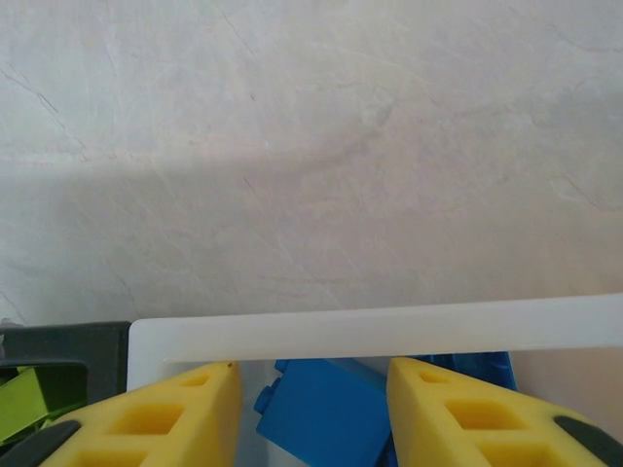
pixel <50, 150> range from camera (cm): 20.3
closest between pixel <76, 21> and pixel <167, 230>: pixel <167, 230>
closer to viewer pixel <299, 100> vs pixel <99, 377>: pixel <99, 377>
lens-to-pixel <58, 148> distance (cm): 20.2
